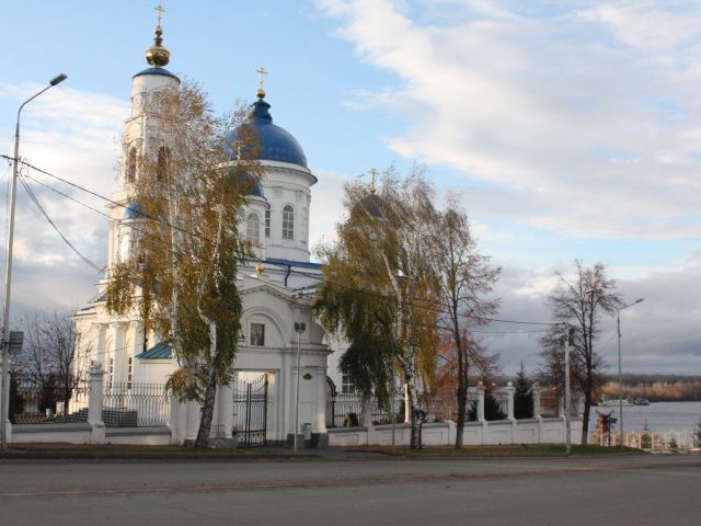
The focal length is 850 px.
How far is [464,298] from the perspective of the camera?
115ft

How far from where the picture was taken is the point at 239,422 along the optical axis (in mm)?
31801

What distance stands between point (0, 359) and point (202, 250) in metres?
7.22

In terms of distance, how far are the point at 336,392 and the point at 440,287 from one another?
929 cm

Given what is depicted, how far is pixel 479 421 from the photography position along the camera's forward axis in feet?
135

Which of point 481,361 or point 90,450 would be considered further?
point 481,361

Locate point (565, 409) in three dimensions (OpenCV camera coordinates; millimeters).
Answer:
(10809, 7346, 43154)

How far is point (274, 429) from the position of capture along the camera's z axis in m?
31.7

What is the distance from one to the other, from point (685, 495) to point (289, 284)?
103ft

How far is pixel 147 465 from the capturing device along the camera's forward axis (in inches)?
823

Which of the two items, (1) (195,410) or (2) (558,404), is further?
(2) (558,404)

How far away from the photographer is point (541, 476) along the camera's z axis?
71.8ft

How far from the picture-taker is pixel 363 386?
33.8 metres

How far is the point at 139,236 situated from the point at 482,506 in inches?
697

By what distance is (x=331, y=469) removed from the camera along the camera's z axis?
2128 cm

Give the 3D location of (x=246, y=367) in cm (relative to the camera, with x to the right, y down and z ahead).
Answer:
(-374, 378, 3081)

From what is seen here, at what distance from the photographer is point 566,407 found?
4118 centimetres

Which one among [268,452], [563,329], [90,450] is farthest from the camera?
[563,329]

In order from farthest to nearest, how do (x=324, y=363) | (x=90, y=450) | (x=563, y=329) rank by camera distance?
1. (x=563, y=329)
2. (x=324, y=363)
3. (x=90, y=450)

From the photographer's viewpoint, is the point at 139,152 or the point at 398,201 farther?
the point at 398,201

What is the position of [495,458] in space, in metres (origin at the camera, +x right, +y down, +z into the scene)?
(5.52, 7.43, 32.61)

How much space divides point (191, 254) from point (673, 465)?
1815cm

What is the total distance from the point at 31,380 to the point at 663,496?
4152cm
